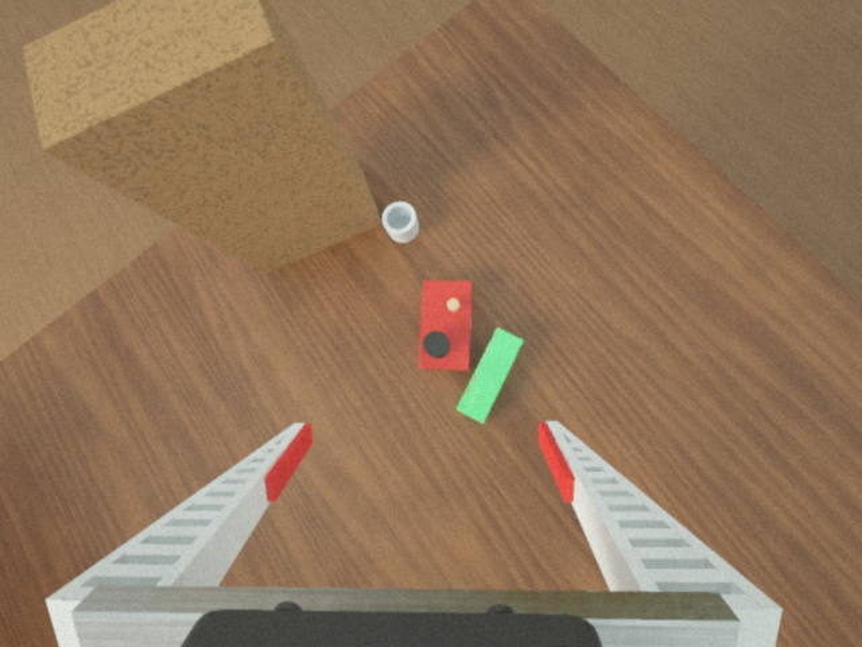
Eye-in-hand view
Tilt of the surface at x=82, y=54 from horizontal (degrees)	0
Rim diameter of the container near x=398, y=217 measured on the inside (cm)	2
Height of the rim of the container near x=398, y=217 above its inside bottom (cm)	2
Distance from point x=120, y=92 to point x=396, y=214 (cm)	22
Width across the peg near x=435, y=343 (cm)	2
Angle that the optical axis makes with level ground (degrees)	77
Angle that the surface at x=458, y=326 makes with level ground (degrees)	0
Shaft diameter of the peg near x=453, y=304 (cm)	1
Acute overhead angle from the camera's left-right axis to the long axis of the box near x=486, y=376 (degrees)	63
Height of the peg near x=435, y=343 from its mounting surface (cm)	2
